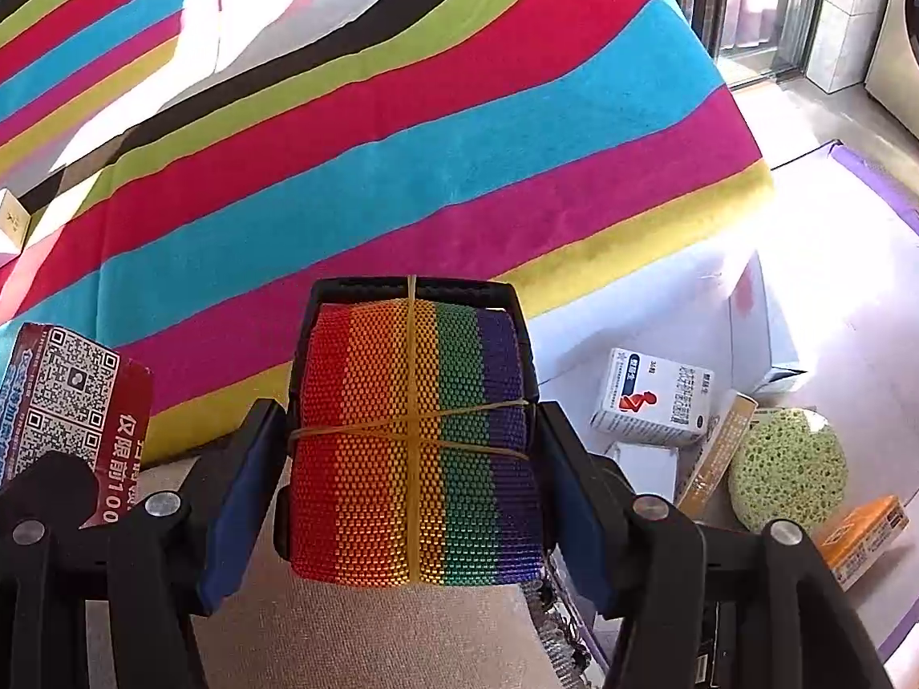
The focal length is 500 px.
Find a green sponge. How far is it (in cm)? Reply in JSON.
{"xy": [789, 470], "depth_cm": 19.3}
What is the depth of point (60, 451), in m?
0.10
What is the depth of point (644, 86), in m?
0.22
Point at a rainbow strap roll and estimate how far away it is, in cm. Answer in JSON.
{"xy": [433, 499], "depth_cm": 8.8}
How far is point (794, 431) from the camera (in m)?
0.20
